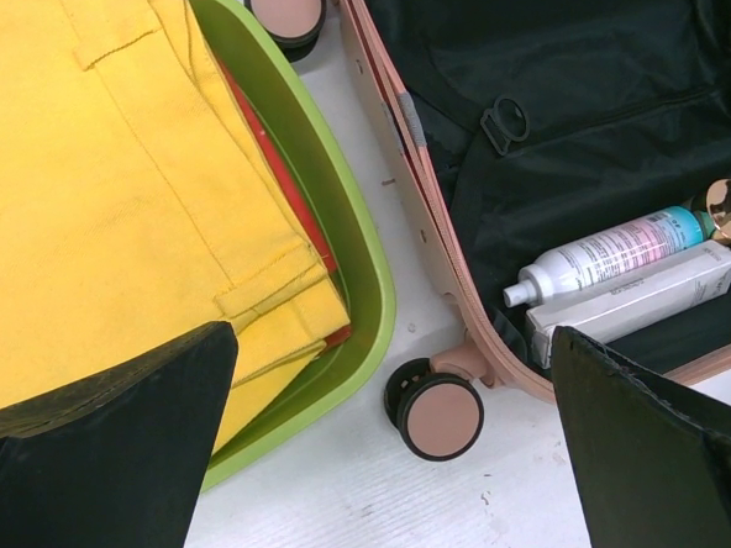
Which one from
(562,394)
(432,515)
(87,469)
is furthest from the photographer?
(432,515)

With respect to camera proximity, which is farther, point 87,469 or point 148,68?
point 148,68

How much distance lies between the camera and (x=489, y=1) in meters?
0.421

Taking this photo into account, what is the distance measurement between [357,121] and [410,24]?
0.290 feet

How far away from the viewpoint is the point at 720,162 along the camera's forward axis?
16.19 inches

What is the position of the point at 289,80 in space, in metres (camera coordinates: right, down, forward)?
(-0.044, -0.115, 0.322)

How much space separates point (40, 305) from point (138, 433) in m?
0.211

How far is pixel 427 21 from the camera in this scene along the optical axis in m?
0.412

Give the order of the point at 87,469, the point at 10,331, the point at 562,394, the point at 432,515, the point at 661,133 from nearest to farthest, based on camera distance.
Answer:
the point at 87,469
the point at 562,394
the point at 10,331
the point at 432,515
the point at 661,133

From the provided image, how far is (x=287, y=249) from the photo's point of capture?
283mm

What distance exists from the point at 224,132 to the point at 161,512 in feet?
0.745

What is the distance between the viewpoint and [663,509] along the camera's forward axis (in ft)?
0.258

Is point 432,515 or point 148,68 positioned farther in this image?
point 432,515

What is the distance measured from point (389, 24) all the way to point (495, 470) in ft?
1.128

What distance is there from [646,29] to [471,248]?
25.9 centimetres

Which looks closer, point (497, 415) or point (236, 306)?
point (236, 306)

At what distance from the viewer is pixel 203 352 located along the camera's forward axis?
0.131 metres

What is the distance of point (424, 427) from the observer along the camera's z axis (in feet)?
1.064

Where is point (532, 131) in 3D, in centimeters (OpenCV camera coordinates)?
(13.1, -11.2, 40.9)

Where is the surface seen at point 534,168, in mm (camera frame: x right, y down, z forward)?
(129, -81, 399)

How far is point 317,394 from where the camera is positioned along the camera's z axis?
30.6 cm

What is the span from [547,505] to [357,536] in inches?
5.43

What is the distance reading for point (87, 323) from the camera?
0.903 feet
